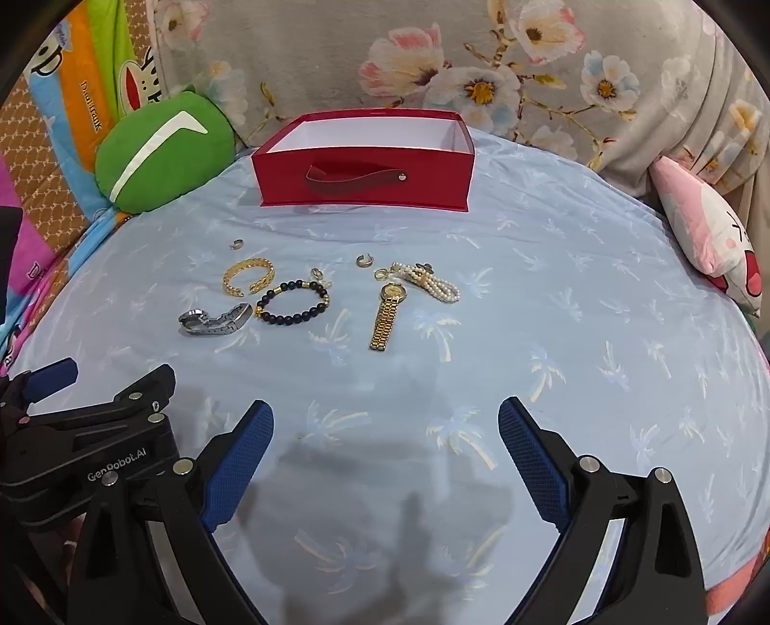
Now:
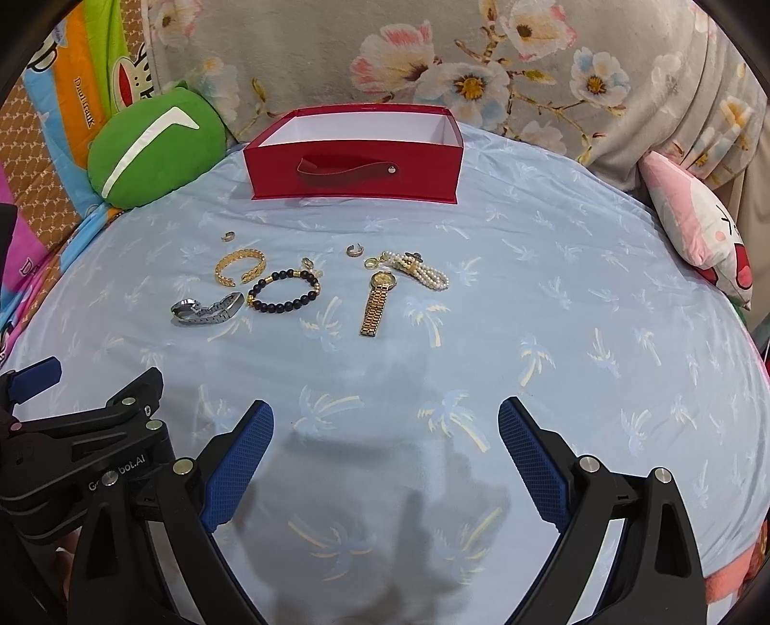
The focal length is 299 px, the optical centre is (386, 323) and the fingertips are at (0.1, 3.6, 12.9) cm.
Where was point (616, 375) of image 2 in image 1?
[626, 388]
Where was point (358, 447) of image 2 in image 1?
[365, 463]
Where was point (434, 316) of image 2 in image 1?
[445, 330]
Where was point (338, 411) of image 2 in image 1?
[345, 427]
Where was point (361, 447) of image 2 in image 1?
[367, 463]
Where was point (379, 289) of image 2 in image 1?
[389, 302]
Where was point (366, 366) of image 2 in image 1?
[375, 381]
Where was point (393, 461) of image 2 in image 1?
[399, 477]
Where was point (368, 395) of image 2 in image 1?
[377, 410]
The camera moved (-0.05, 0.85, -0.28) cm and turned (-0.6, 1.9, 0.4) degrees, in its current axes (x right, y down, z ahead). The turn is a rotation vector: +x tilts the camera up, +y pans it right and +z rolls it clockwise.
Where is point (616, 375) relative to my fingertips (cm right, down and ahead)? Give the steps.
Same point in image 1: (626, 388)
Lens distortion: too large to triangulate
Depth by eye ≈ 21.8 cm
Right of the camera ≈ 21.8 cm
Down from the camera ≈ 4.9 cm
From the fingertips = (right, down, depth) - fingertips = (21.8, 4.9, 21.8) - (0.1, 3.6, 12.9) = (21.7, 1.3, 8.9) cm
Is that point where the fingertips would close? no
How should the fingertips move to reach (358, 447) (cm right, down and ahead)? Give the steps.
Same point in image 1: (365, 463)
Lens distortion: too large to triangulate
Depth by eye ≈ 18.1 cm
Right of the camera ≈ -1.8 cm
Down from the camera ≈ 8.0 cm
From the fingertips = (right, down, depth) - fingertips = (-1.8, 8.0, 18.1) - (0.1, 3.6, 12.9) = (-1.9, 4.4, 5.2) cm
Is that point where the fingertips would close? no
